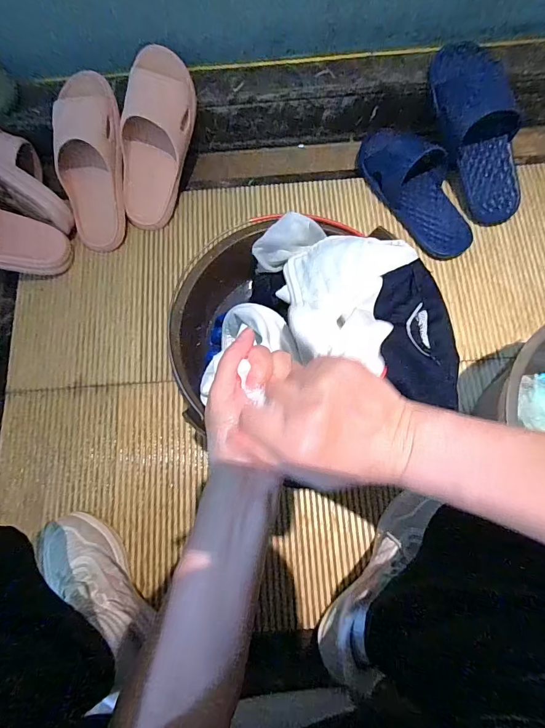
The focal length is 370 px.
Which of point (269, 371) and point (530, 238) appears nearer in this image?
point (269, 371)

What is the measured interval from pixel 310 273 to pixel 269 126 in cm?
41.0

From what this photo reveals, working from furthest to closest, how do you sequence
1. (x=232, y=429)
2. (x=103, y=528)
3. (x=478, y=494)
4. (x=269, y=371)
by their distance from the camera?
(x=103, y=528) → (x=269, y=371) → (x=232, y=429) → (x=478, y=494)

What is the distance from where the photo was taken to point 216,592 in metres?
0.25

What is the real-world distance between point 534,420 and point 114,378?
606mm

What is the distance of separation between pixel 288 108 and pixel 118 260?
1.266 feet

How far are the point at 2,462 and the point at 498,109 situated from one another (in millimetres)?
916

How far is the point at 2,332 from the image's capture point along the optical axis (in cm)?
63.1

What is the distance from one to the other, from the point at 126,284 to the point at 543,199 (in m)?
0.72

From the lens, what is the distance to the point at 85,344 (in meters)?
0.60

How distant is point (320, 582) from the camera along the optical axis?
506 mm

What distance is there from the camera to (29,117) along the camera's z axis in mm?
637

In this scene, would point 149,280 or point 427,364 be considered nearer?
point 427,364

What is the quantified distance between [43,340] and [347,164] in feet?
2.02

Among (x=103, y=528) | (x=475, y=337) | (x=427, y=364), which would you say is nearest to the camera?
(x=427, y=364)

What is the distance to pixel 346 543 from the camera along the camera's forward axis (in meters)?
0.52

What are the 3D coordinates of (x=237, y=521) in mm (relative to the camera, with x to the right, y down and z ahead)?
(-24, 108, 257)

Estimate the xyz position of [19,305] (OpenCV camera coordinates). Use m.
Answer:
(-0.418, -0.097, 0.616)

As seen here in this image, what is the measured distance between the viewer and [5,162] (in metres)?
0.58

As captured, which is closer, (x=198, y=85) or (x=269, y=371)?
(x=269, y=371)

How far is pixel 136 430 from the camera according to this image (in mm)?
567

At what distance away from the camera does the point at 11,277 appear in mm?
646

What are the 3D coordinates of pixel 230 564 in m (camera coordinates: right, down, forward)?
(-0.029, 0.138, 0.256)
